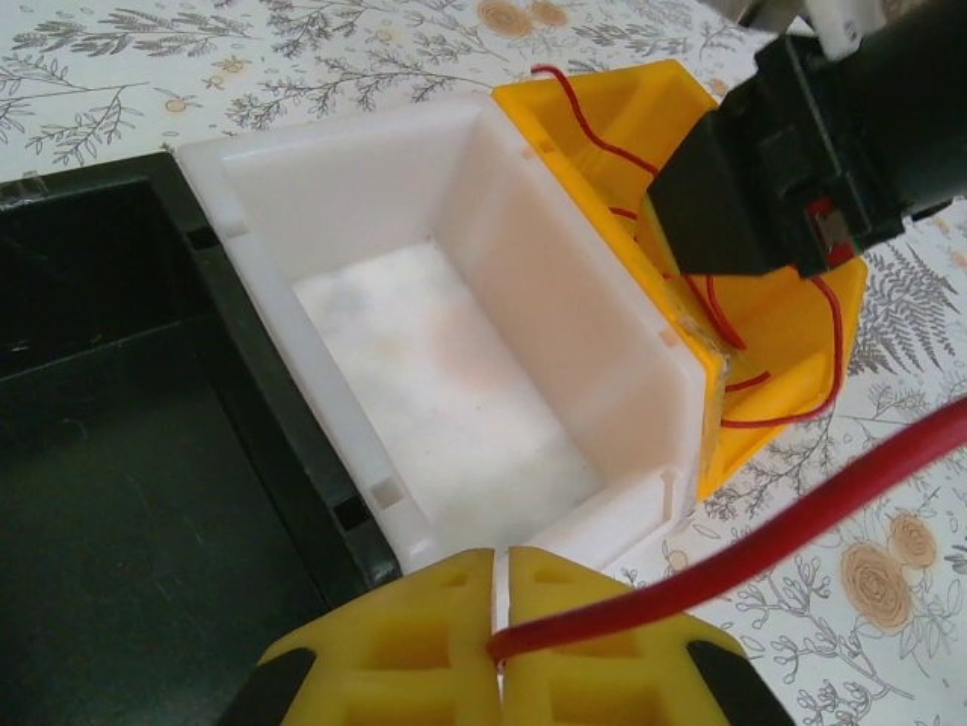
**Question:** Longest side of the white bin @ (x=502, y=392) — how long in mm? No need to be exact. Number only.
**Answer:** 178

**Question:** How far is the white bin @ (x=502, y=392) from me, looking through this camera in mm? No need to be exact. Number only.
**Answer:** 260

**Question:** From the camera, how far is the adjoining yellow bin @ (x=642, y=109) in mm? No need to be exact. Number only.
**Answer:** 290

